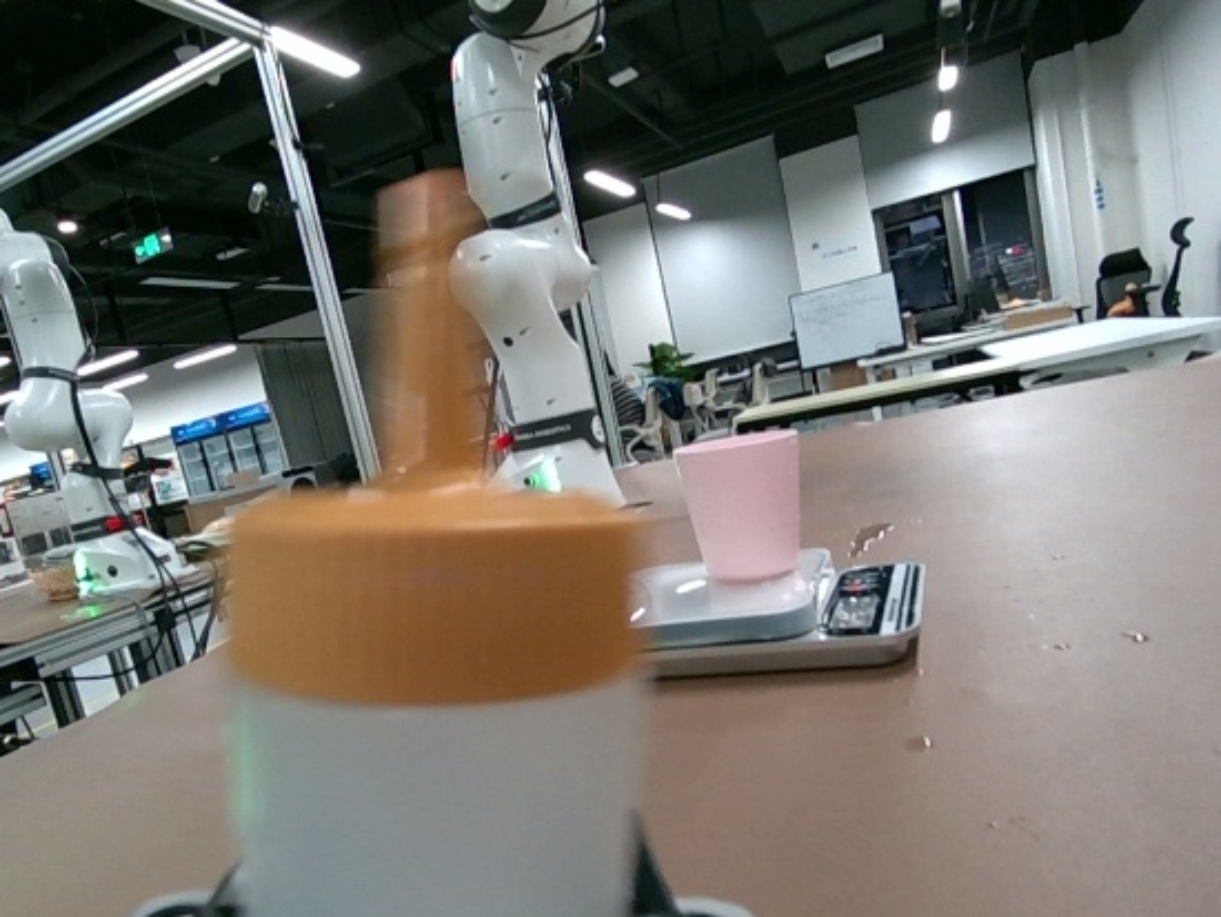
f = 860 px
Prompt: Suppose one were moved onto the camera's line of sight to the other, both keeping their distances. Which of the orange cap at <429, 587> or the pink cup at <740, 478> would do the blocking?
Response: the orange cap

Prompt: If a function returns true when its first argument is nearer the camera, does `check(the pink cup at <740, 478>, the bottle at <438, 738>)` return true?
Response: no

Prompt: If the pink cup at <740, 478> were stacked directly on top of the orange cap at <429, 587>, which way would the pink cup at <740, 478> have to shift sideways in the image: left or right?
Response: left

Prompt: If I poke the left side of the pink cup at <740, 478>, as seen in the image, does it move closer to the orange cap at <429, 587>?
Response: no

